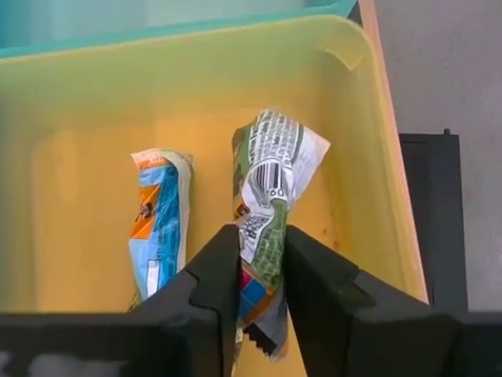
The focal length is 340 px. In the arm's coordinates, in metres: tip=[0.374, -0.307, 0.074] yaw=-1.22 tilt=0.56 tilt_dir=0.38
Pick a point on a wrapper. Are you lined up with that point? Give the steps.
Wrapper: at (259, 247)
Spot straight below the gripper: (257, 245)
Gap right in the image ≈ -0.001 m
Gap up in the image ≈ -0.001 m
Image right, in the arm's axes = (cos(yaw), sin(yaw)) = (cos(-1.22), sin(-1.22)) = (0.344, -0.939)
Image up, in the arm's axes = (-sin(yaw), cos(yaw)) = (0.939, 0.344)
Move = gap right * image right + gap up * image up = -0.001 * (0.344, -0.939) + (-0.001) * (0.939, 0.344) = (-0.001, 0.001) m
New position = tip + move = (0.374, -0.307) + (-0.001, 0.001) = (0.373, -0.306) m
Length of the move = sqrt((-0.001)^2 + 0.001^2) = 0.001 m
Lined up (within 0.02 m)? 0.001 < 0.02, so yes
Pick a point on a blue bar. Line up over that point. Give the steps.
Blue bar: at (157, 223)
Spot straight below the gripper: (257, 245)
Gap right in the image ≈ -0.044 m
Gap up in the image ≈ 0.012 m
Image right, in the arm's axes = (cos(yaw), sin(yaw)) = (cos(-1.22), sin(-1.22)) = (0.344, -0.939)
Image up, in the arm's axes = (-sin(yaw), cos(yaw)) = (0.939, 0.344)
Move = gap right * image right + gap up * image up = -0.044 * (0.344, -0.939) + 0.012 * (0.939, 0.344) = (-0.004, 0.045) m
New position = tip + move = (0.374, -0.307) + (-0.004, 0.045) = (0.370, -0.262) m
Length of the move = sqrt((-0.004)^2 + 0.045^2) = 0.045 m
Lined up before moving (within 0.02 m)? 0.045 >= 0.02, so no
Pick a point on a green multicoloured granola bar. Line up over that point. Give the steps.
Green multicoloured granola bar: at (266, 179)
Spot straight below the gripper: (257, 245)
Gap right in the image ≈ 0.001 m
Gap up in the image ≈ 0.019 m
Image right, in the arm's axes = (cos(yaw), sin(yaw)) = (cos(-1.22), sin(-1.22)) = (0.344, -0.939)
Image up, in the arm's axes = (-sin(yaw), cos(yaw)) = (0.939, 0.344)
Move = gap right * image right + gap up * image up = 0.001 * (0.344, -0.939) + 0.019 * (0.939, 0.344) = (0.018, 0.006) m
New position = tip + move = (0.374, -0.307) + (0.018, 0.006) = (0.392, -0.301) m
Length of the move = sqrt(0.018^2 + 0.006^2) = 0.019 m
Lined up before moving (within 0.02 m)? 0.019 < 0.02, so yes
